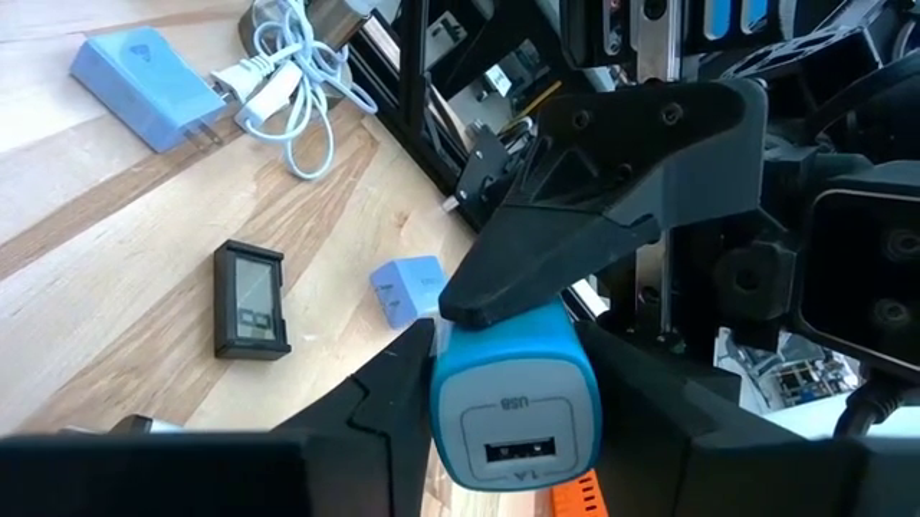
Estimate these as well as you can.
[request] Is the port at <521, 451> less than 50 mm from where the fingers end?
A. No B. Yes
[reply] B
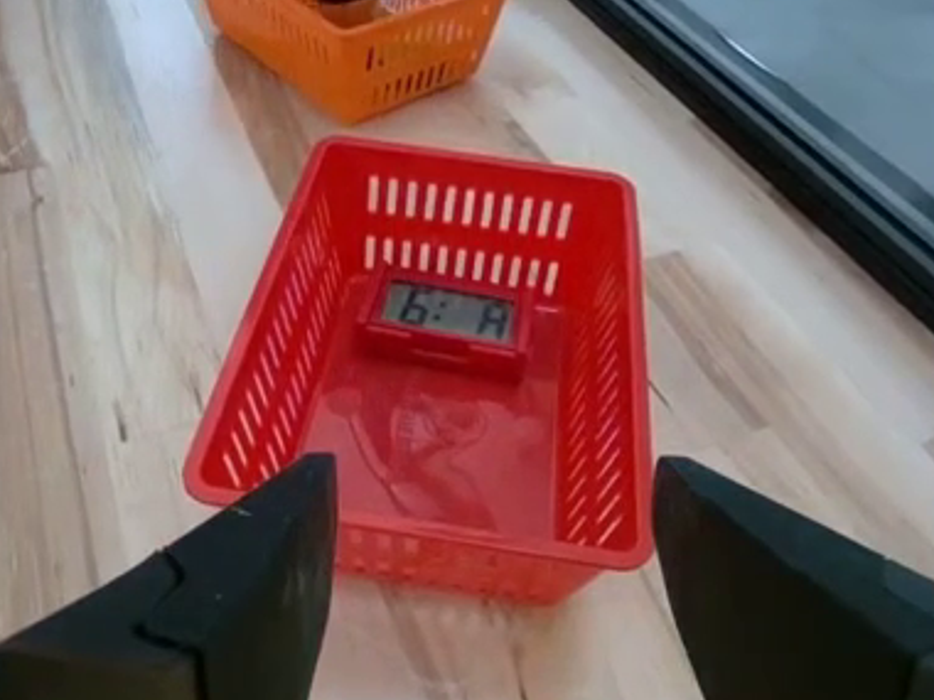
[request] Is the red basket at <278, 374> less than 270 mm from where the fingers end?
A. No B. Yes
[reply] B
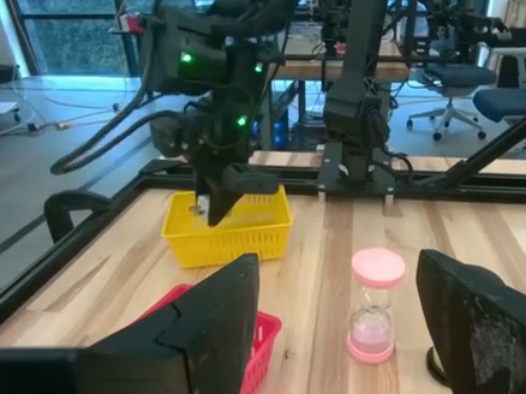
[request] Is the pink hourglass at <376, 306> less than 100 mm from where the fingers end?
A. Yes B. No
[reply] B
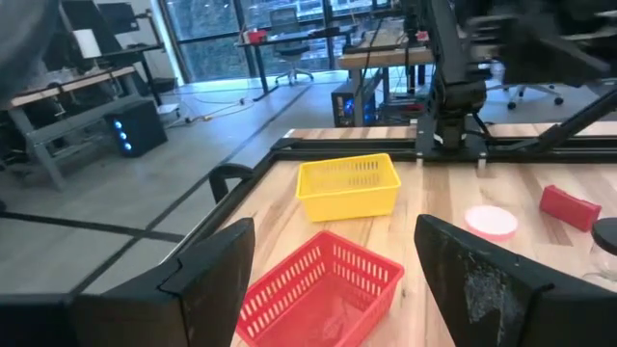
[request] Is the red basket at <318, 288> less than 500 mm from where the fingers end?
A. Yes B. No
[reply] A
